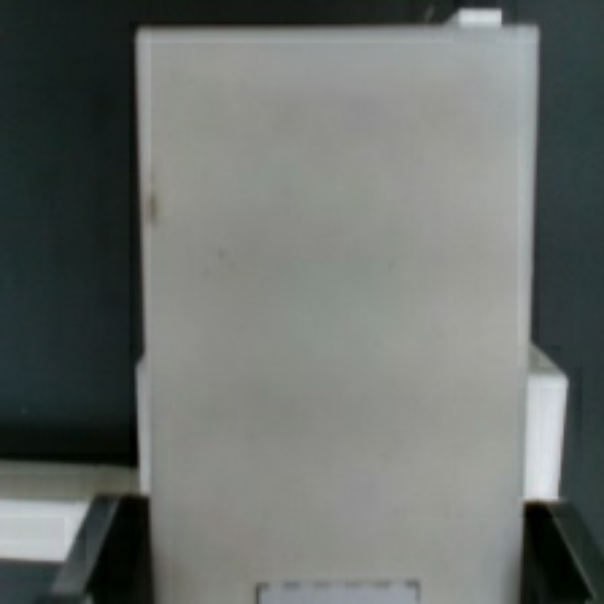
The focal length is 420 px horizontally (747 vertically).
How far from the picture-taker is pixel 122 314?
0.254 metres

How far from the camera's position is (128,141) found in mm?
244

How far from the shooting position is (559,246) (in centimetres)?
24.7

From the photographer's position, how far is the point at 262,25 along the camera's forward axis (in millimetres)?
238

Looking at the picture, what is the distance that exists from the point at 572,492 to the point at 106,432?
0.943 feet

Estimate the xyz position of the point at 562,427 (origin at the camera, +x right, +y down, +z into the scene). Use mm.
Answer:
(154, 44, 257)

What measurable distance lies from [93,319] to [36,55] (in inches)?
3.49

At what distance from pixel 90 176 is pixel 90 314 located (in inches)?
1.79

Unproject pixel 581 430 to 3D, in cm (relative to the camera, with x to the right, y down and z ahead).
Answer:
(16.6, 4.5, 25.9)

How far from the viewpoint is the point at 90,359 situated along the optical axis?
0.257m

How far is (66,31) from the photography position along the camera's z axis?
0.780 ft

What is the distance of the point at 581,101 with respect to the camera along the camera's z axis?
0.781 feet

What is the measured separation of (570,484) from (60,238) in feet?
1.040

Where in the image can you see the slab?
(324,297)

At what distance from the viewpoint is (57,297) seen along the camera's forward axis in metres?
0.253
